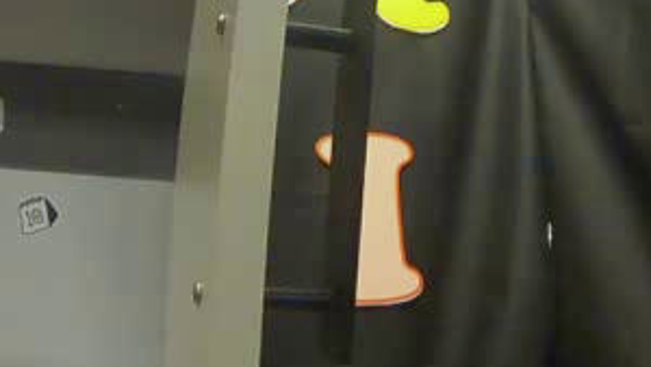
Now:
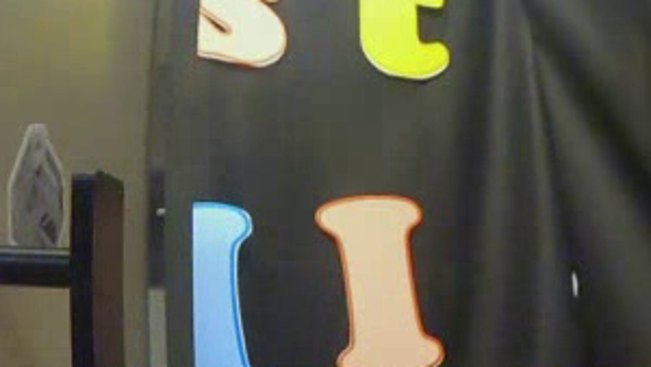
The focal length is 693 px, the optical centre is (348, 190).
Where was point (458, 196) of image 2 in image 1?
[448, 142]
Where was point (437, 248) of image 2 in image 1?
[425, 188]
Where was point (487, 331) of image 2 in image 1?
[465, 268]
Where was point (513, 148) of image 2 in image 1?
[501, 101]
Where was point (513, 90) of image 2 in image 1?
[506, 49]
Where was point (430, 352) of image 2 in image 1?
[411, 282]
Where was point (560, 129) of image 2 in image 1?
[547, 89]
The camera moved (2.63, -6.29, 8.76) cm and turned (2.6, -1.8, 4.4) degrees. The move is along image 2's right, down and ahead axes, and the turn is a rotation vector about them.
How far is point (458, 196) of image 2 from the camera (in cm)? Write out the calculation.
In image 1: (448, 142)
Lens distortion: too large to triangulate
Depth ~ 109.4 cm
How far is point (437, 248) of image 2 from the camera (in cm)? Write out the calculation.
In image 1: (425, 188)
Lens distortion: too large to triangulate
Depth ~ 105.4 cm
